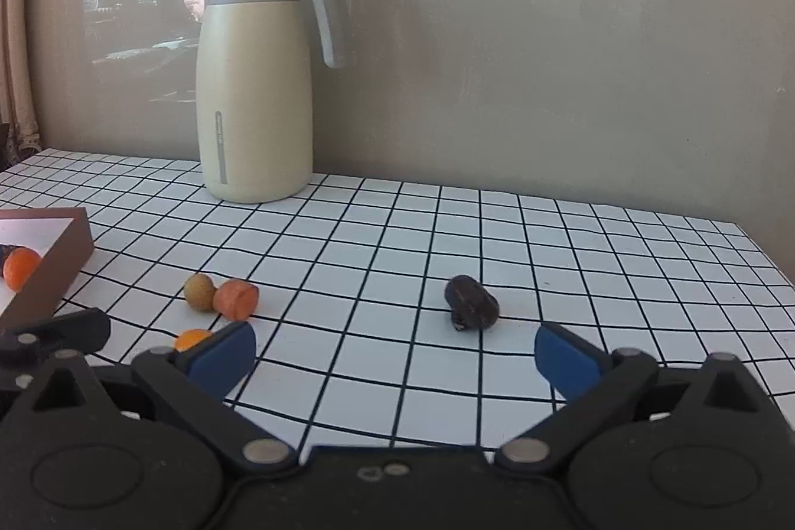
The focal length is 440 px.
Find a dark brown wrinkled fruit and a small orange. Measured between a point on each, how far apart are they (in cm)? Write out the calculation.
Dark brown wrinkled fruit: pixel (475, 309), depth: about 28.3 cm
Small orange: pixel (23, 261), depth: about 27.1 cm
Difference across the image: about 36.9 cm
Depth difference = 28.3 - 27.1 = 1.2 cm
Total distance = sqrt(difference across the image^2 + depth difference^2) = sqrt(36.9^2 + 1.2^2) = 36.9 cm
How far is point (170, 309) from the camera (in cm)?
29.9
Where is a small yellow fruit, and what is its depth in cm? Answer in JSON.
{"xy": [200, 290], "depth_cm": 29.1}
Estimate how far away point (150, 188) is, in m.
0.485
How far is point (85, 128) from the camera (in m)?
0.615
